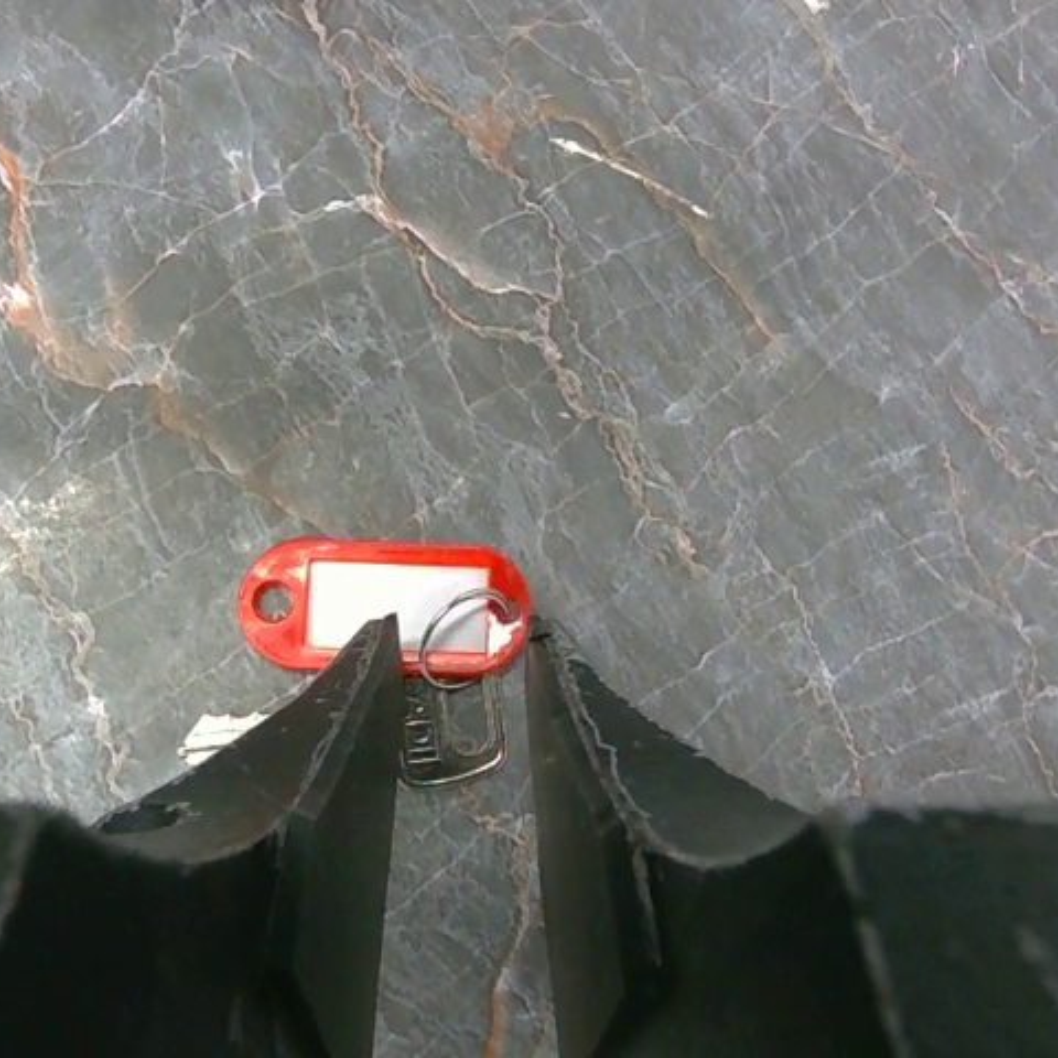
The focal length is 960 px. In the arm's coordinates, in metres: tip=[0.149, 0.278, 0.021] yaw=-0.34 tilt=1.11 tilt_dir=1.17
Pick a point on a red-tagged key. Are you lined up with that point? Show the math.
Red-tagged key: pixel (322, 585)
Where the gripper would land, going straight down: (455, 644)
Gap right in the image ~ -0.022 m
Gap up in the image ~ 0.010 m
Image right, in the arm's axes = (cos(yaw), sin(yaw)) = (cos(-0.34), sin(-0.34)) = (0.943, -0.333)
Image up, in the arm's axes = (-sin(yaw), cos(yaw)) = (0.333, 0.943)
Move = gap right * image right + gap up * image up = -0.022 * (0.943, -0.333) + 0.010 * (0.333, 0.943) = (-0.017, 0.017) m
Goal = tip + move = (0.149, 0.278) + (-0.017, 0.017) = (0.132, 0.295) m
Length of the move = sqrt((-0.017)**2 + 0.017**2) = 0.024 m
Lined up (within 0.02 m)? 0.024 >= 0.02, so no
